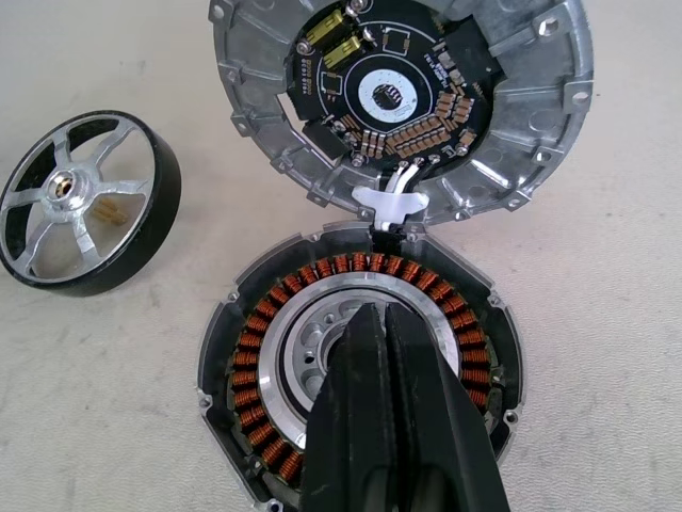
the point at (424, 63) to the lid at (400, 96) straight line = 11mm
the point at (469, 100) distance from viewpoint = 102mm
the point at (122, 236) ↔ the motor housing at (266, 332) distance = 101mm
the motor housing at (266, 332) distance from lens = 131mm
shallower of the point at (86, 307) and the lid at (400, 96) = The lid at (400, 96)
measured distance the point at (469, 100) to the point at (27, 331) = 185mm
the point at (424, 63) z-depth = 99mm
